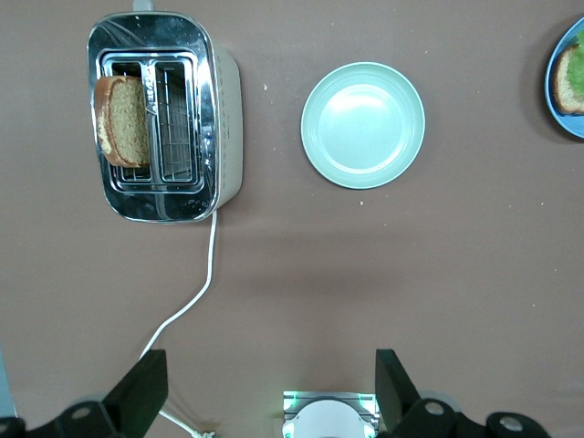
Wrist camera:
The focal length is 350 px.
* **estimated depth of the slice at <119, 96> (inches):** 15.6
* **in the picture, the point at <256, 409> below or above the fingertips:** below
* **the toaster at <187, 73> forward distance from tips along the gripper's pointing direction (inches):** 10.5
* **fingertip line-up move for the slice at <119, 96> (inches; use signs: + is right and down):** -7.4, -7.3
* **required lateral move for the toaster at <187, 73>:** left
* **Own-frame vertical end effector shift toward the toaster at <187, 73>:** up
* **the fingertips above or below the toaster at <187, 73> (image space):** below
